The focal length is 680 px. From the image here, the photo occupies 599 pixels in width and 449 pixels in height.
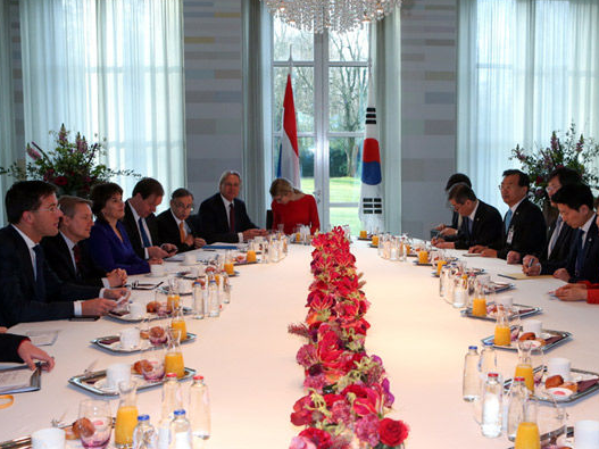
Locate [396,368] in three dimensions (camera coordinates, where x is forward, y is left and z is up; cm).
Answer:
(239, -34, -51)

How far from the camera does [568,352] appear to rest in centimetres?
254

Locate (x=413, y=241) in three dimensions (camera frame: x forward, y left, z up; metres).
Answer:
(6.00, -1.00, -0.15)

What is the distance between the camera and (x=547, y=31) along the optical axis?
28.5 ft

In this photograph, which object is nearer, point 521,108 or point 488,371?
point 488,371

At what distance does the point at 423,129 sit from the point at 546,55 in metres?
1.88

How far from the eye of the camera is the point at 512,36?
8.69 meters

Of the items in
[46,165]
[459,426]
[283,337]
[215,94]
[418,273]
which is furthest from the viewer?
[215,94]

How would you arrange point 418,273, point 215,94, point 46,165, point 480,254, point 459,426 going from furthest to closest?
point 215,94, point 46,165, point 480,254, point 418,273, point 459,426

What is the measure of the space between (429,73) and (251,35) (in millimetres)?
2295

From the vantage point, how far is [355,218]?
30.6ft

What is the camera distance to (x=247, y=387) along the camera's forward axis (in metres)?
2.23

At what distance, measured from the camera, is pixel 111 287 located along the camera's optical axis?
13.2ft

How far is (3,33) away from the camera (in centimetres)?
842

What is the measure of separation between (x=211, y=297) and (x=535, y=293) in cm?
179

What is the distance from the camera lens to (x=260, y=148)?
879cm

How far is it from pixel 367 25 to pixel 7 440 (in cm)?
784

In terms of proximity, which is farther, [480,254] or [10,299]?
[480,254]

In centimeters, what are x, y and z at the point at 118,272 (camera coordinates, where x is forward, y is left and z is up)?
(405, 105, -28)

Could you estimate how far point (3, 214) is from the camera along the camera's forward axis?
850 centimetres

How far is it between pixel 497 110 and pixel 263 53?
3.13 m

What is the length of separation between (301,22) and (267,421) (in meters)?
4.27
